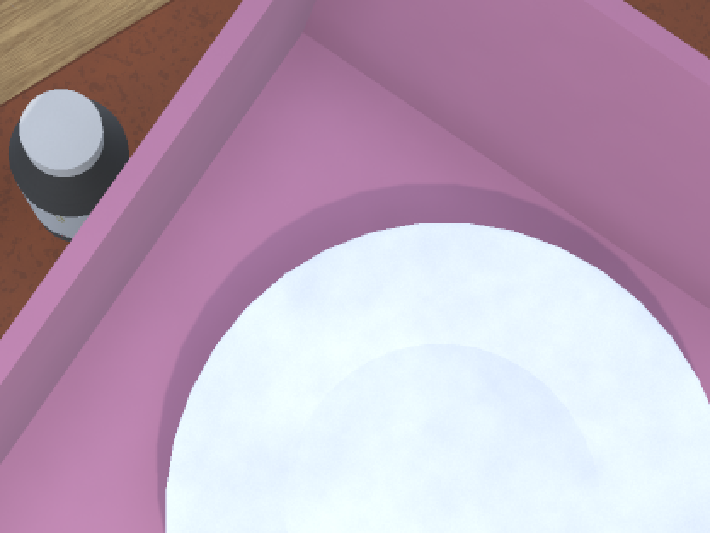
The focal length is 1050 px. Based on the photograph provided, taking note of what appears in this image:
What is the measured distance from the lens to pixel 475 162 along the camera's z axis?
524mm

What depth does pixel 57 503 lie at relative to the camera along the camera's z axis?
465 mm

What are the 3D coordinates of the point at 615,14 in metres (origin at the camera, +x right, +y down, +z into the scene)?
(0.087, -0.084, 0.362)

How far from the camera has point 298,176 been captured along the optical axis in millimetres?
506

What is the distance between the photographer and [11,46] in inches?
46.81

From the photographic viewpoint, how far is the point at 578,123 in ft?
1.45

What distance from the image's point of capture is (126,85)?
0.50m

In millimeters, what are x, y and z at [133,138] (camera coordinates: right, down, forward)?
(-106, -62, 496)

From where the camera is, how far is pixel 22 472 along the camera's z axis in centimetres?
46.4

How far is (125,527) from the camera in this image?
1.540ft
